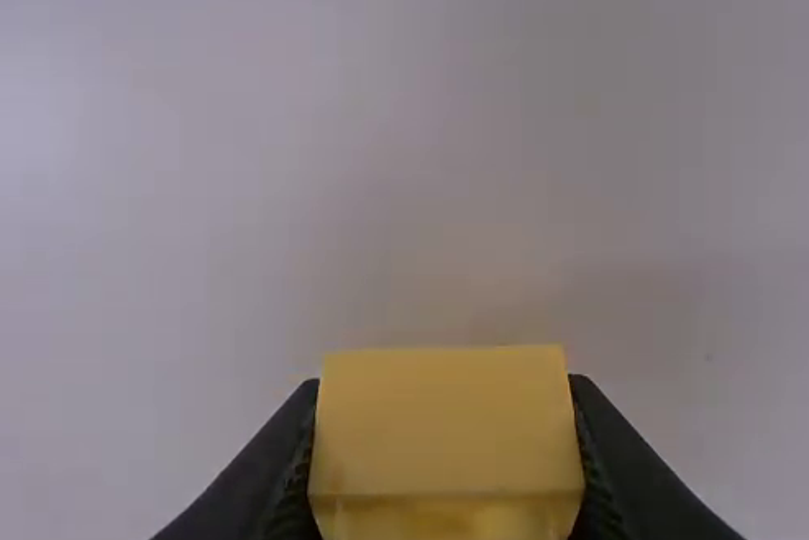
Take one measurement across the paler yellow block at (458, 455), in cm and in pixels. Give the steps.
True size ≈ 3.1 cm
Opposite edges: (314, 455), (578, 455)
Apparent size = 578 - 314 = 264 px
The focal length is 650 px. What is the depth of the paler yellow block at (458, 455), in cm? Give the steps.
Distance from the camera = focal length * true size / apparent size = 650 * 3.1 / 264 = 7.6 cm
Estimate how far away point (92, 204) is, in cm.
11.3
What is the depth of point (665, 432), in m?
0.115
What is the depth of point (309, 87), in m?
0.106
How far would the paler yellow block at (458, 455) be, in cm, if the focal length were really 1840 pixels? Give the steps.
Distance from the camera = focal length * true size / apparent size = 1840 * 3.1 / 264 = 21.6 cm
